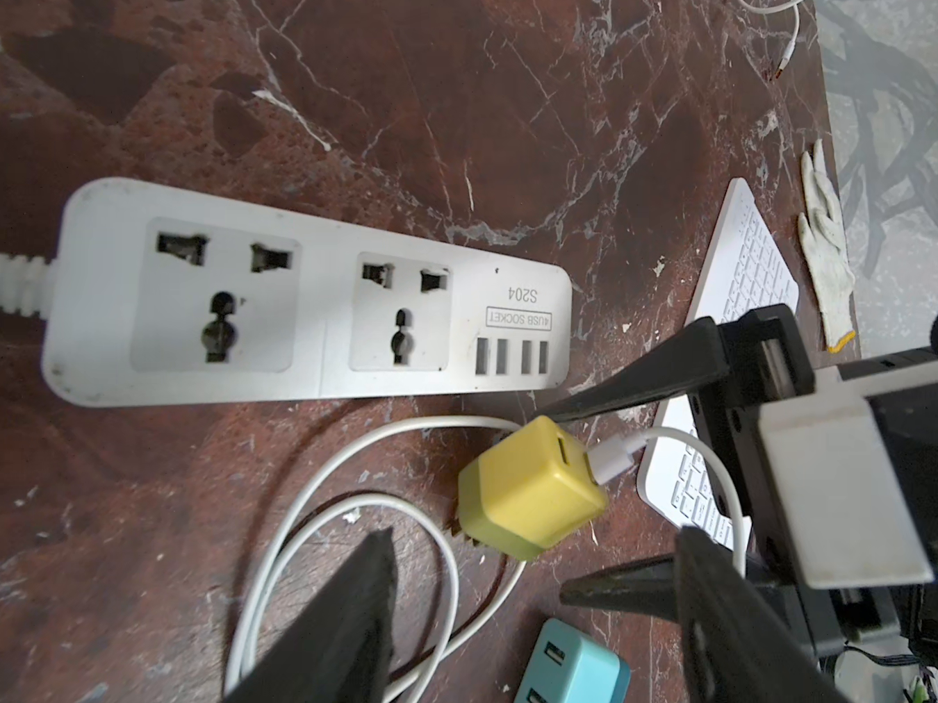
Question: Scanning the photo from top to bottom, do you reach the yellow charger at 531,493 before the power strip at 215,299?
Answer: no

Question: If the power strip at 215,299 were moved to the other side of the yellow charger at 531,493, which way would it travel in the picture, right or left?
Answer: right

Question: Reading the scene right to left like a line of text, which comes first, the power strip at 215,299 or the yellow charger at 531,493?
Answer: the yellow charger

